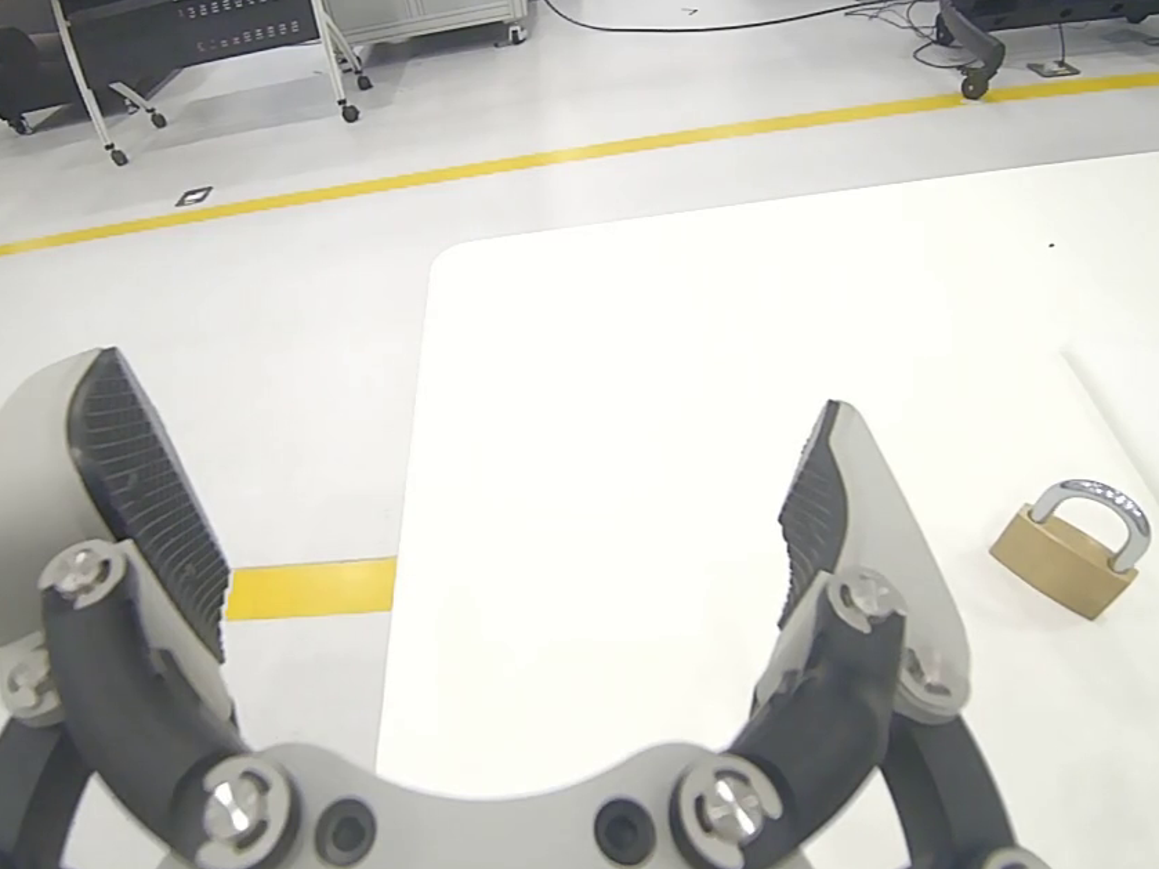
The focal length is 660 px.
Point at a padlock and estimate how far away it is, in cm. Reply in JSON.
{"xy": [1039, 545], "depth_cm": 25.8}
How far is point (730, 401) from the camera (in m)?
0.372
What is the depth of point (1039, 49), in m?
2.118
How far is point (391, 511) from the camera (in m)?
1.280
